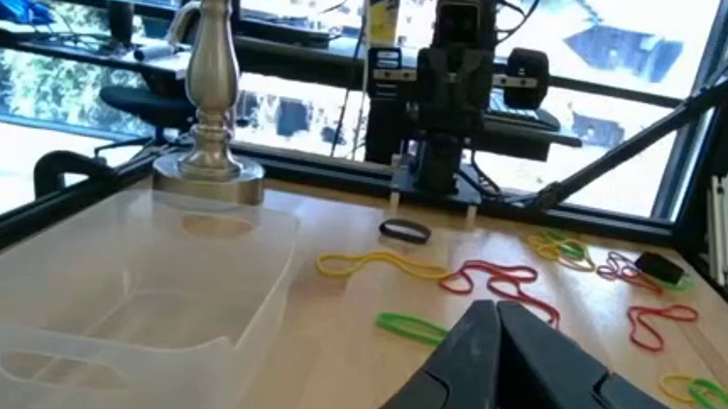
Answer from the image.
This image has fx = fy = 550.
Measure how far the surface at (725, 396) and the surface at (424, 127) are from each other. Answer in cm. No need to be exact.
46
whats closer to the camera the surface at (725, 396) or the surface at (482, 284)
surface at (725, 396)
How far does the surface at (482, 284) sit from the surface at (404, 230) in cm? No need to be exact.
13
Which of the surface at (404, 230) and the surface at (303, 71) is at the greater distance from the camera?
surface at (303, 71)
